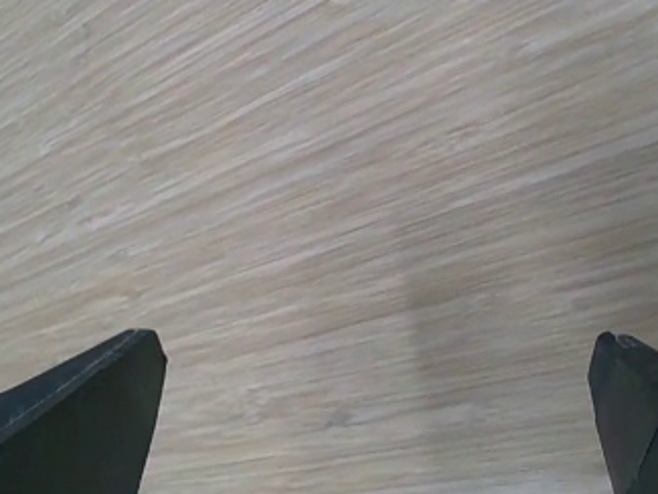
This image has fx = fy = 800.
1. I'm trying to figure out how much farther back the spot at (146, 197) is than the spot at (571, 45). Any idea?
Around 9.7 cm
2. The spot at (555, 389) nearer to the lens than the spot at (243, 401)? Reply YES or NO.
YES
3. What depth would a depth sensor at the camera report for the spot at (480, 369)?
Around 20.6 cm
